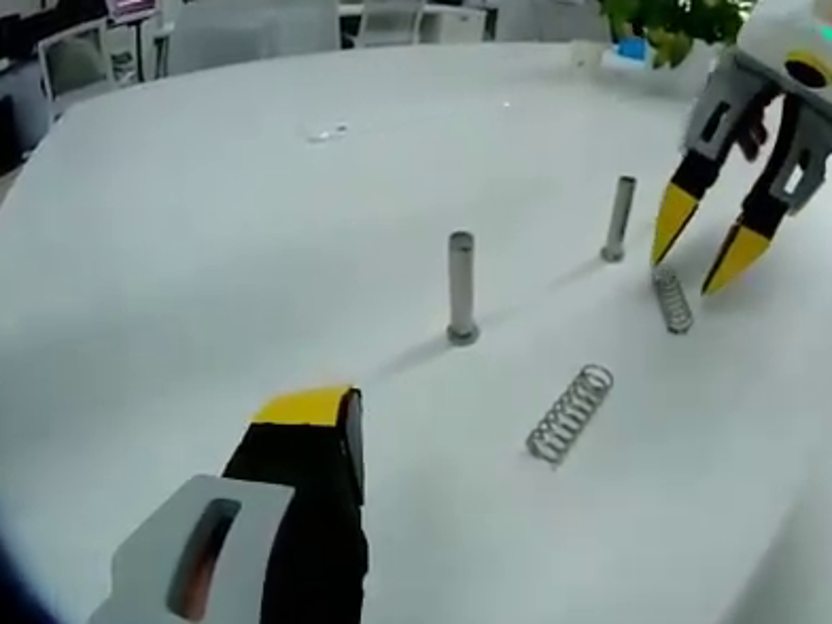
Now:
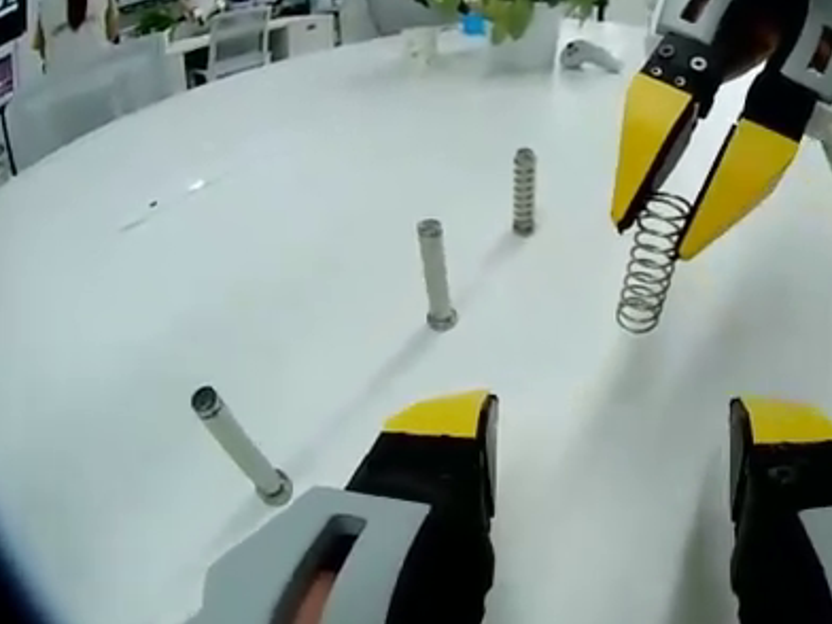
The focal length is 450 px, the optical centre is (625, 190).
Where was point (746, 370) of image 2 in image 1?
[826, 337]
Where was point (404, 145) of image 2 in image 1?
[575, 136]
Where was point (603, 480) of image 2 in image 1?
[715, 375]
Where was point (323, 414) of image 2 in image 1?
[511, 297]
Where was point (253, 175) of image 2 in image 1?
[439, 130]
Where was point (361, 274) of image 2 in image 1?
[546, 217]
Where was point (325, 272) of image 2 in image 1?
[515, 210]
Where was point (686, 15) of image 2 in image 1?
moved
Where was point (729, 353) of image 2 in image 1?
[816, 324]
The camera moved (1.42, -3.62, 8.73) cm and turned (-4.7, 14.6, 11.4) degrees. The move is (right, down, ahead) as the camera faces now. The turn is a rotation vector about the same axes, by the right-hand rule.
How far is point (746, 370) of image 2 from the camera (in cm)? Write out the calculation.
Same point in image 1: (826, 337)
Lens distortion: too large to triangulate
Estimated depth ≈ 20.1 cm
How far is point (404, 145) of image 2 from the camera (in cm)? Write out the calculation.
Same point in image 1: (575, 136)
Lens distortion: too large to triangulate
Estimated depth ≈ 41.6 cm
